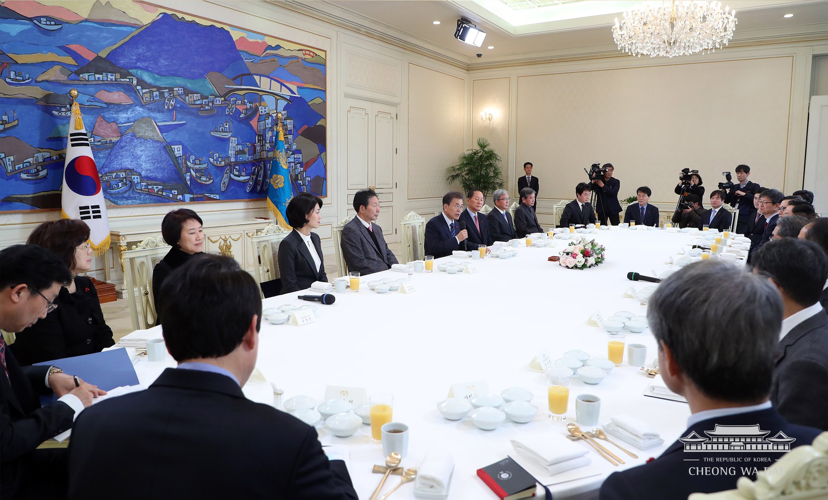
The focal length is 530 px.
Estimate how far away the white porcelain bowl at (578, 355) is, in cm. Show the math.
Edge pixels: (567, 351), (589, 359)
True size across the view ≈ 8.2 cm
Size in the image = √((589 − 567)² + (359 − 351)²) = 23 px
Depth = focal length × true size ÷ size in the image = 530 × 8.2 ÷ 23 = 189.0 cm
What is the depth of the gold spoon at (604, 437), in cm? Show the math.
Edge pixels: (592, 430), (637, 456)
True size across the view ≈ 14.0 cm
Size in the image = √((637 − 592)² + (456 − 430)²) = 52 px
Depth = focal length × true size ÷ size in the image = 530 × 14.0 ÷ 52 = 142.7 cm
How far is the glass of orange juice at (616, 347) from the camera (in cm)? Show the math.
Edge pixels: (618, 332), (616, 366)
True size across the view ≈ 12.3 cm
Size in the image = √((618 − 616)² + (366 − 332)²) = 34 px
Depth = focal length × true size ÷ size in the image = 530 × 12.3 ÷ 34 = 191.7 cm
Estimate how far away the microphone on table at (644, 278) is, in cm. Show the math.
Edge pixels: (626, 275), (661, 279)
True size across the view ≈ 22.8 cm
Size in the image = √((661 − 626)² + (279 − 275)²) = 35 px
Depth = focal length × true size ÷ size in the image = 530 × 22.8 ÷ 35 = 345.3 cm
